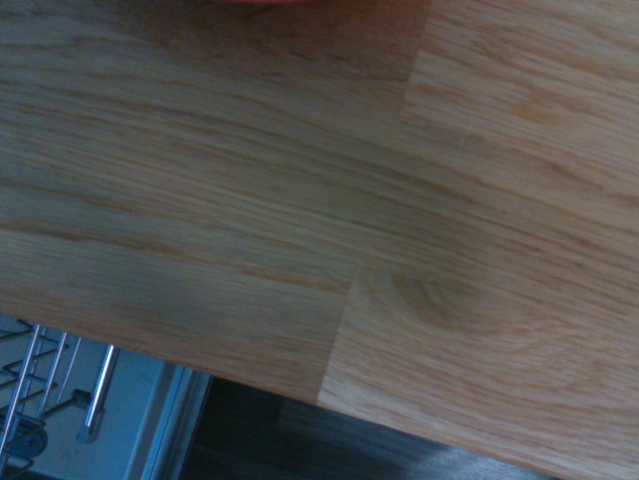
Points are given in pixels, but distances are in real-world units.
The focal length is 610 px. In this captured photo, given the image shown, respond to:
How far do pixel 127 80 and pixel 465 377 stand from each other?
0.156m

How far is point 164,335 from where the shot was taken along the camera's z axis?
214mm

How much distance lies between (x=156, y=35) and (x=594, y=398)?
198 mm

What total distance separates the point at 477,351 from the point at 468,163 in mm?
66

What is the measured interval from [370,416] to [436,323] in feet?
0.132

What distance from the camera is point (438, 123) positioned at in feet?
0.697

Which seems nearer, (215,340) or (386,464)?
(215,340)

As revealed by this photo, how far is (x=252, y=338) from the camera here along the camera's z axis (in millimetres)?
214

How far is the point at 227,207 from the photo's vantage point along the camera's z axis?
0.699ft

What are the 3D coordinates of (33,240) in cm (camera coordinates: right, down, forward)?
(-9.9, 0.0, 21.4)

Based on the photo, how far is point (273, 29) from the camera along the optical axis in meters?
0.212

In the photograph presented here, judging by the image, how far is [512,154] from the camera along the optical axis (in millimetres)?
213

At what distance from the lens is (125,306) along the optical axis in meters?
0.214

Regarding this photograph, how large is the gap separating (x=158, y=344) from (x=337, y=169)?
8.7 cm

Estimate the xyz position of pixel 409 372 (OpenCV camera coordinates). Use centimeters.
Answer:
(3.2, 4.7, 21.5)

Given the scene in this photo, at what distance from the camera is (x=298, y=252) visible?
0.214 m

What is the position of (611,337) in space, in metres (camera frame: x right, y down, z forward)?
(0.102, 0.034, 0.216)

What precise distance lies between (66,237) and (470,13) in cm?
16.0

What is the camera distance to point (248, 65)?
0.696ft

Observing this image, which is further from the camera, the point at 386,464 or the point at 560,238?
the point at 386,464
